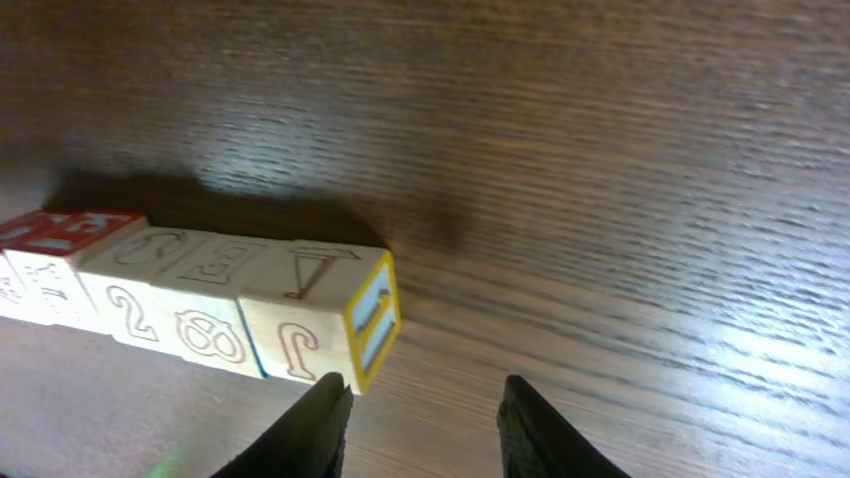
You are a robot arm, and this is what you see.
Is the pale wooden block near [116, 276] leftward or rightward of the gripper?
That's left.

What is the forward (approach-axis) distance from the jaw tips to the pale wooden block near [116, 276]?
I'd say 1.4 in.

